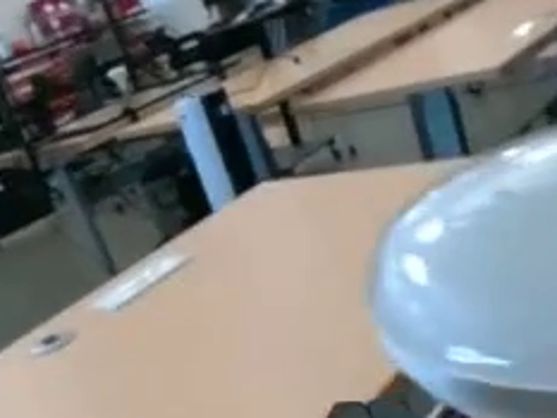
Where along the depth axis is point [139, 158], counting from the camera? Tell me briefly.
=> It's about 3.61 m away.
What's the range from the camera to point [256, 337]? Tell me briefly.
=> Point [256, 337] sits about 0.93 m away.
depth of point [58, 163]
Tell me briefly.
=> Roughly 3.35 m from the viewpoint.
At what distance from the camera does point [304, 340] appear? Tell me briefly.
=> Maybe 0.88 m.
